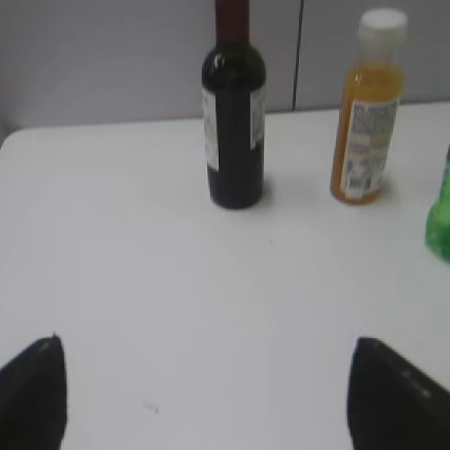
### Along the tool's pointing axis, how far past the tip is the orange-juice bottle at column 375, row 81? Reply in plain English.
360 mm forward.

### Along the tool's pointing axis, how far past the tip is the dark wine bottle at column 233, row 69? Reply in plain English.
374 mm forward.

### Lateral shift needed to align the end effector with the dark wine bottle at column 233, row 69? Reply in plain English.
28 mm right, approximately.

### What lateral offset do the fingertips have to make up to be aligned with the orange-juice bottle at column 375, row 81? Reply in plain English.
147 mm right.

